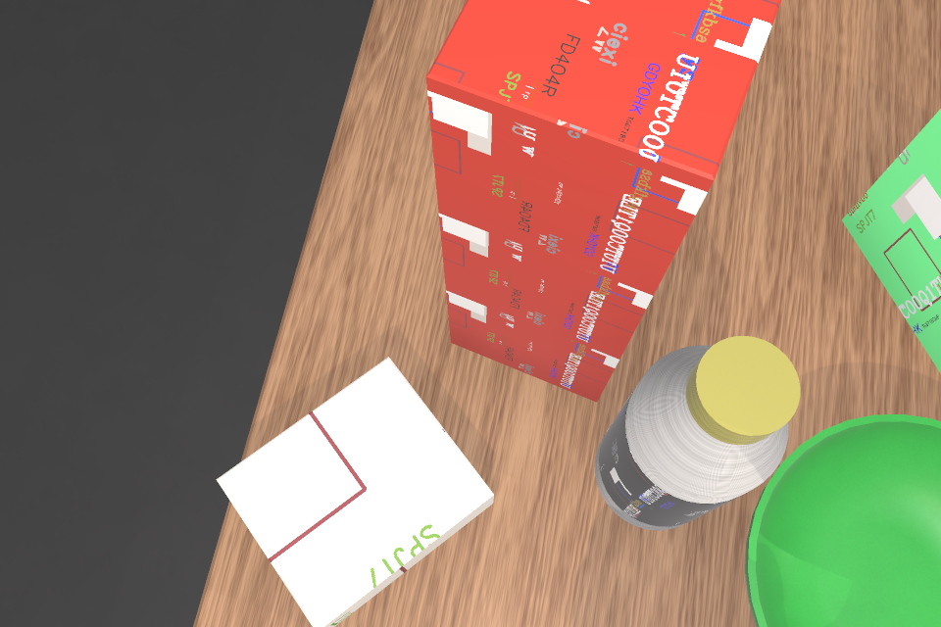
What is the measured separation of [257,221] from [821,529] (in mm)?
899

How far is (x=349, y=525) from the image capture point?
345 millimetres

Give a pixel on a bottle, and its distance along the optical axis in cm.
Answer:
[698,432], 26.2 cm

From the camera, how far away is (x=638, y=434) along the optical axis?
0.933 ft

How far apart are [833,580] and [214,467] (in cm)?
80.1

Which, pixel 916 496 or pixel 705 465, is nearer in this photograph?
pixel 705 465

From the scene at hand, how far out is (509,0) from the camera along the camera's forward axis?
0.704 ft

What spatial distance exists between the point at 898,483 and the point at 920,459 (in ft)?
0.047

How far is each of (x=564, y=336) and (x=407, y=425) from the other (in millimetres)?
79

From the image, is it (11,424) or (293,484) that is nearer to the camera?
(293,484)

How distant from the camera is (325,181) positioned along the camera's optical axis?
0.432m

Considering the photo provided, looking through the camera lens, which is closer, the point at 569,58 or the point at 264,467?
the point at 569,58

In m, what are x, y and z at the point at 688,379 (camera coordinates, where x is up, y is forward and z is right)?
(-0.020, 0.260, 0.066)

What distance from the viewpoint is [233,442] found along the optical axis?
1024 millimetres

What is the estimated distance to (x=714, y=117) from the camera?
0.663ft

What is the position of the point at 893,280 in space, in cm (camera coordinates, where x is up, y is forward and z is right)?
(1.5, 40.0, 19.8)

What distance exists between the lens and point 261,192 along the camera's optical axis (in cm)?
114.1

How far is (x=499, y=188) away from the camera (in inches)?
9.60
